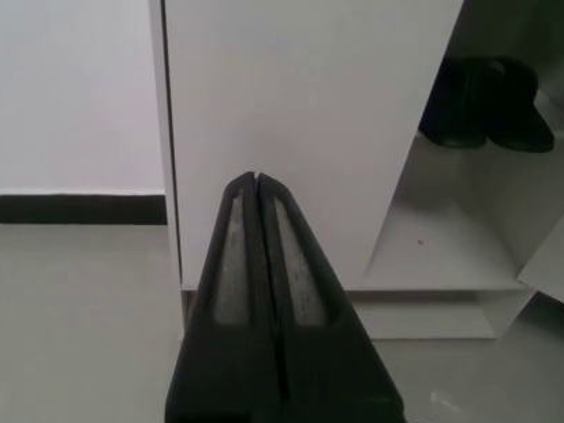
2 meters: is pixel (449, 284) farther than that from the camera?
Nope.
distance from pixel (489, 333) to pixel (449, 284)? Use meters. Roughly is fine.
About 0.18 meters.
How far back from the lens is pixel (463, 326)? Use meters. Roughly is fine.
About 0.82 meters.
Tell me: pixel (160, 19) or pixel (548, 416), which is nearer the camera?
Pixel (160, 19).
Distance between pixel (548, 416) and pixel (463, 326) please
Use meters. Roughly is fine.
About 0.17 meters.
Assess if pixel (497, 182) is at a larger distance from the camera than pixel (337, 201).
Yep.
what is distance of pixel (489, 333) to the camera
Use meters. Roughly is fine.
About 0.82 meters.
